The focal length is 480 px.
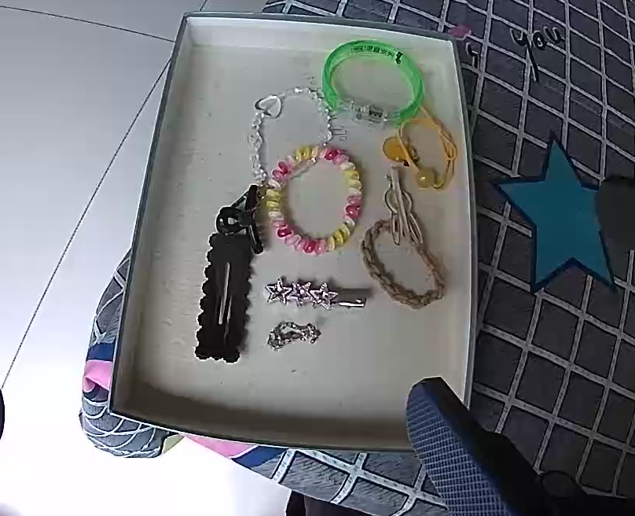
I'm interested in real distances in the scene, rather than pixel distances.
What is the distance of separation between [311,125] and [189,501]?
72.3 centimetres

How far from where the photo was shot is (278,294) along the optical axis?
0.299 metres

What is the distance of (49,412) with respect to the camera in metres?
0.774

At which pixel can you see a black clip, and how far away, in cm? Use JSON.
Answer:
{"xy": [223, 301], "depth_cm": 29.3}

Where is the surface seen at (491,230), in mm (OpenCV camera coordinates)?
(126, -18, 332)

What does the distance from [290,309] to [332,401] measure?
63 mm

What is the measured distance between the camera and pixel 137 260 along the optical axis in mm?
276

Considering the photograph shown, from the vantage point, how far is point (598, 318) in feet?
1.068

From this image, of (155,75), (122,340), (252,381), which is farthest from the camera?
(155,75)

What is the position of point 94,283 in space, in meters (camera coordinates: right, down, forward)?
(-0.414, 0.051, 0.839)

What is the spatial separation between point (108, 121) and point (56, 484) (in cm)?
74.8

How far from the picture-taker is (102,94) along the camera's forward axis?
93.0 centimetres

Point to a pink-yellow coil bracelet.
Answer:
(317,199)

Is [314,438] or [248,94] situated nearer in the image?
[314,438]

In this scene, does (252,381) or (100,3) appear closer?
(252,381)

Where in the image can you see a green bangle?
[372, 81]

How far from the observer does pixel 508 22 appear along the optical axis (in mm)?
386

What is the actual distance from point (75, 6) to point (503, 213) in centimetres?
113.7

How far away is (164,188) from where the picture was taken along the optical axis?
312mm

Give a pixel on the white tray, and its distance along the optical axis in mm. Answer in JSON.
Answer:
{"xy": [168, 207], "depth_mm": 312}

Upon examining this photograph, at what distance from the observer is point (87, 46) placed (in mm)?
957
